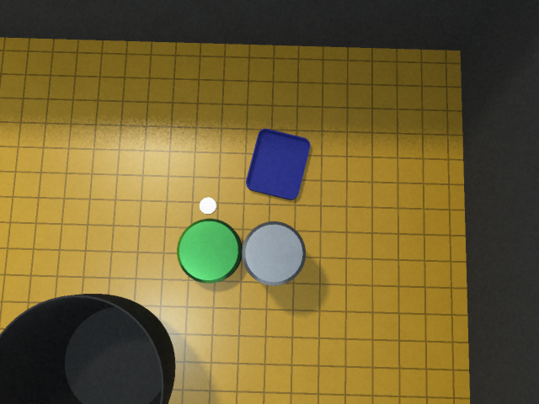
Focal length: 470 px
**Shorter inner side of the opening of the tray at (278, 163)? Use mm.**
71 millimetres

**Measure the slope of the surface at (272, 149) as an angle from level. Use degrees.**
0°

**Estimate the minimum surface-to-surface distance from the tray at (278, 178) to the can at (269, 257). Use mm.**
43 millimetres

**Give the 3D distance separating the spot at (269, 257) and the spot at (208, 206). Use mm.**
155 millimetres

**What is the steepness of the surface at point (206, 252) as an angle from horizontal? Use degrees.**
0°

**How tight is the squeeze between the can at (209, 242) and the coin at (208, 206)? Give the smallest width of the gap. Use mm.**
10 millimetres

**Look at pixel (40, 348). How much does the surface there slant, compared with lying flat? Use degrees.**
79°

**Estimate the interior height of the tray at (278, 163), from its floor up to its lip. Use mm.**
10 millimetres

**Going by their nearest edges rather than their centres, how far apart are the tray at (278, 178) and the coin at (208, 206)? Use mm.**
49 millimetres

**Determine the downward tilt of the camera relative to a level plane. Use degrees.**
82°

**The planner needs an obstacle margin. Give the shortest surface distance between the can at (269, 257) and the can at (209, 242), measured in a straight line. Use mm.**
5 millimetres

